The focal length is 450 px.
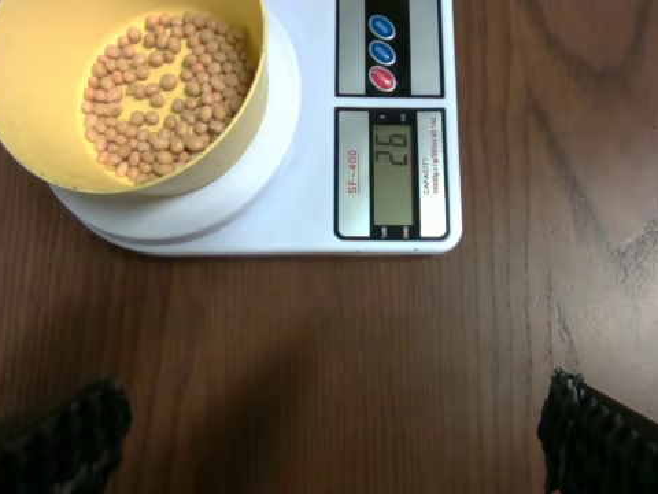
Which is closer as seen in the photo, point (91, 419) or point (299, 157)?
point (91, 419)

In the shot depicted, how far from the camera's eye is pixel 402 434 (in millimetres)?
212

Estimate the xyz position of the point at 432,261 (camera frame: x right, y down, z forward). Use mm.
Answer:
(53, 7, 225)

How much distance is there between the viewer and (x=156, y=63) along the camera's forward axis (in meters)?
0.218

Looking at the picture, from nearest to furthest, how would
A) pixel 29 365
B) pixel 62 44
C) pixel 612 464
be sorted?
pixel 612 464 → pixel 62 44 → pixel 29 365

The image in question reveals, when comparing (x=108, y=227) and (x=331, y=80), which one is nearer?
(x=108, y=227)

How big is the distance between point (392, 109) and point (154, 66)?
120mm

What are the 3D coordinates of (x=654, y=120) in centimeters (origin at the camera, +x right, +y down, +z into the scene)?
(16.8, -6.6, 22.4)

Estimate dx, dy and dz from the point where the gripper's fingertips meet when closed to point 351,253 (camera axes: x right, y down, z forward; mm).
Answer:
(10, -31, 119)

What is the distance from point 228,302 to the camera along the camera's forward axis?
23.6 cm

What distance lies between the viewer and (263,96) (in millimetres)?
183

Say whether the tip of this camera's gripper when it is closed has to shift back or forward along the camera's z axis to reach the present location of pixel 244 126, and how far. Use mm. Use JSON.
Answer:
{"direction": "forward", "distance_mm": 80}

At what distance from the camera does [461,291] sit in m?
0.221

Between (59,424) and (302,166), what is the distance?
6.43 inches

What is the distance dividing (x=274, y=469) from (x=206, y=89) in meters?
0.184

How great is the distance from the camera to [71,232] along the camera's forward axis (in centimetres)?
25.7

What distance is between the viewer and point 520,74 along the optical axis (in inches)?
9.37

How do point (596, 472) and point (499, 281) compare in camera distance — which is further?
point (499, 281)

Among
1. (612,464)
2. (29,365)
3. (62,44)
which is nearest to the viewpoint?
(612,464)

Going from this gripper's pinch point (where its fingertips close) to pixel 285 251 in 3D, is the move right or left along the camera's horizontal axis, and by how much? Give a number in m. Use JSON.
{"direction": "left", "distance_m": 0.021}

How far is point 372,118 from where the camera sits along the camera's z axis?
22.5 centimetres

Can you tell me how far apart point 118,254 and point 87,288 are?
2.6 centimetres

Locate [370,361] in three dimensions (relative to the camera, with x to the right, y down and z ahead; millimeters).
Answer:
(21, 57, 220)

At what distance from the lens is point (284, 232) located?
0.707 feet

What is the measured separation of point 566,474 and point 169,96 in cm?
21.4

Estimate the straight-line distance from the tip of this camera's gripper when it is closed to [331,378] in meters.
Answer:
0.130

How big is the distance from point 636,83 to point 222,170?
21.8 cm
